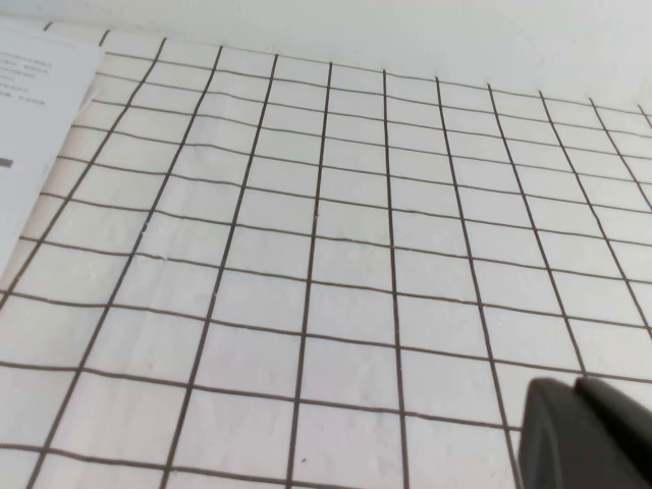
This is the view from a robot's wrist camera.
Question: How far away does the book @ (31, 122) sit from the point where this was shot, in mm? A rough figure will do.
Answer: Roughly 396 millimetres from the viewpoint.

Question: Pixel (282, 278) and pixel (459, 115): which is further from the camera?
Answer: My answer is pixel (459, 115).

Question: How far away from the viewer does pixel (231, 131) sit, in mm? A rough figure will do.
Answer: Maybe 451 millimetres.

